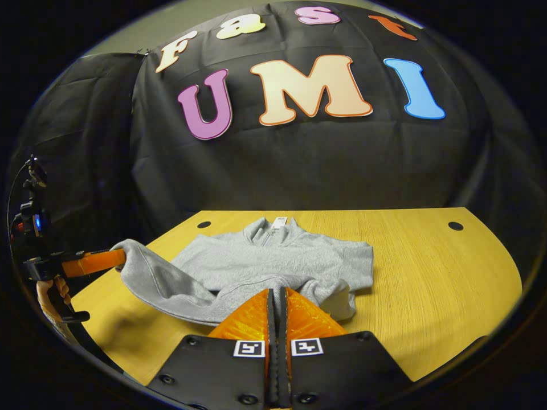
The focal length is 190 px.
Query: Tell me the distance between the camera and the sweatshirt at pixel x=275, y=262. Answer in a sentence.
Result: It's 346 mm away.
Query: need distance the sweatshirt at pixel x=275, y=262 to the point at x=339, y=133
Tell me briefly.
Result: Around 466 mm, point to point.
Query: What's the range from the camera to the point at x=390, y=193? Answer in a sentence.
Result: The depth is 533 mm.
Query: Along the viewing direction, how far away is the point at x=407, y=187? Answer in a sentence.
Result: The camera is 499 mm from the point at x=407, y=187.
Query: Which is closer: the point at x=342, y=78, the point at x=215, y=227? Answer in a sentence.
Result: The point at x=342, y=78 is closer to the camera.
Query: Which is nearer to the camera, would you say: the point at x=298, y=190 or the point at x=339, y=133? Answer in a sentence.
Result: It's the point at x=339, y=133.
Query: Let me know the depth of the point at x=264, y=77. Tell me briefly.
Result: Around 489 mm.
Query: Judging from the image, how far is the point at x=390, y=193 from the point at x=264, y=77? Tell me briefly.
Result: About 631 mm apart.
